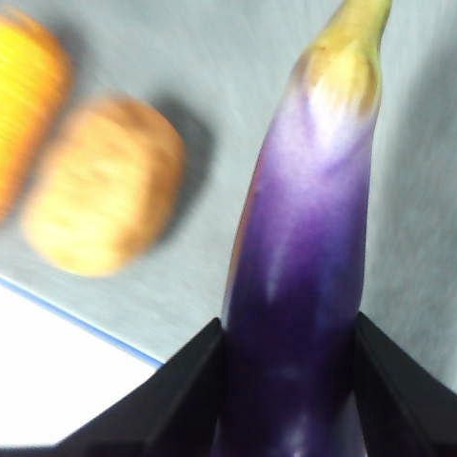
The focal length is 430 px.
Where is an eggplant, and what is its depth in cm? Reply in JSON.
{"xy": [307, 239], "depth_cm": 9.3}
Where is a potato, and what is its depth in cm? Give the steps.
Location: (107, 185)
Edges: (73, 273), (141, 102)
Span in pixels = √((141 − 73)² + (273 − 102)²) = 184 px
True span ≈ 9.2 cm
Depth = focal length × true span ÷ span in pixels = 430 × 9.2 ÷ 184 = 21.5 cm
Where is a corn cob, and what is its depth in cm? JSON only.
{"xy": [11, 115], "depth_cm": 23.4}
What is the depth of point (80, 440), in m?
0.067
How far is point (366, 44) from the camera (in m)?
0.101
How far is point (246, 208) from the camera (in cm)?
10.4
